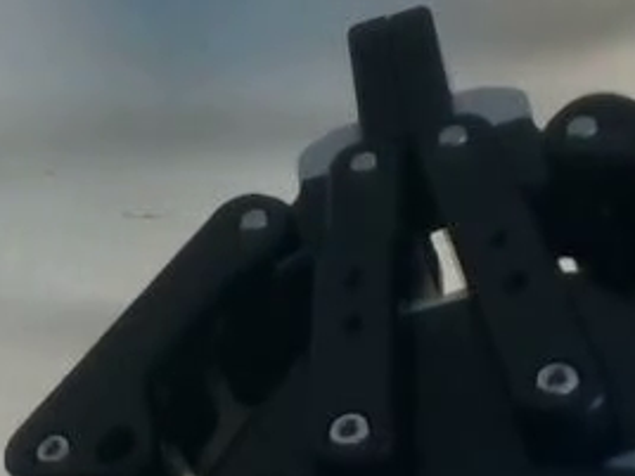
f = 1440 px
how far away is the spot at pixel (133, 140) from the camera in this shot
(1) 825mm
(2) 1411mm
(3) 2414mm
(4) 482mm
(4)
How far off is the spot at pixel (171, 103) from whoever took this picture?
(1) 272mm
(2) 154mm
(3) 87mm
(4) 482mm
(4)
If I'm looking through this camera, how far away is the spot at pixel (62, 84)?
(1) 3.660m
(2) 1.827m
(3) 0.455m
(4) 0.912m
(3)
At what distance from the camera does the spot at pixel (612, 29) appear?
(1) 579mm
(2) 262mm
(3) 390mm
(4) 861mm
(1)
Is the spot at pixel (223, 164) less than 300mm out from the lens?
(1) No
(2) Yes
(1)
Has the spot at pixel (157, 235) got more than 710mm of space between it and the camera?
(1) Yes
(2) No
(2)
